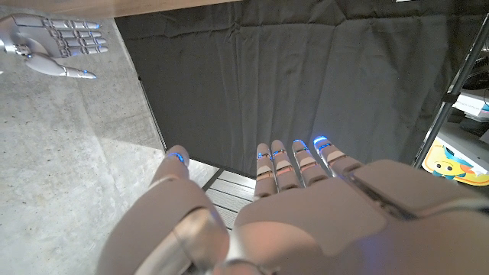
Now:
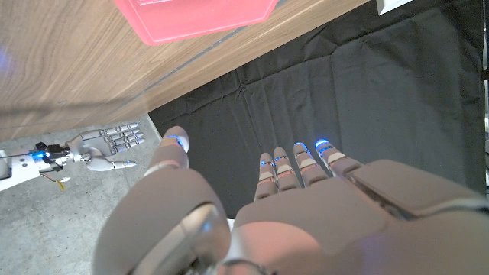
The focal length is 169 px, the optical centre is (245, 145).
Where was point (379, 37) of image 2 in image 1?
[385, 26]
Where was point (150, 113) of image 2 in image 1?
[116, 19]
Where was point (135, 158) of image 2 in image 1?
[94, 71]
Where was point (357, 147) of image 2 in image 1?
[326, 127]
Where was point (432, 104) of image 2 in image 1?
[398, 109]
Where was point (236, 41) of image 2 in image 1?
out of view
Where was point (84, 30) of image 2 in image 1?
out of view
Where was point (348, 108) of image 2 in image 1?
[331, 88]
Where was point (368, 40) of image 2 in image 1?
[374, 25]
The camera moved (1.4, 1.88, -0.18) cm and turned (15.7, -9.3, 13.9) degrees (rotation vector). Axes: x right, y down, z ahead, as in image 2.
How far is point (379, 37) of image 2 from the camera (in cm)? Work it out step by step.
In image 1: (385, 26)
Lens distortion: small, but non-square pixels can throw off triangulation
Depth by eye ≈ 56.1 cm
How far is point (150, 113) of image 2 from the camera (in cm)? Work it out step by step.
In image 1: (116, 19)
Lens distortion: small, but non-square pixels can throw off triangulation
Depth by eye ≈ 120.9 cm
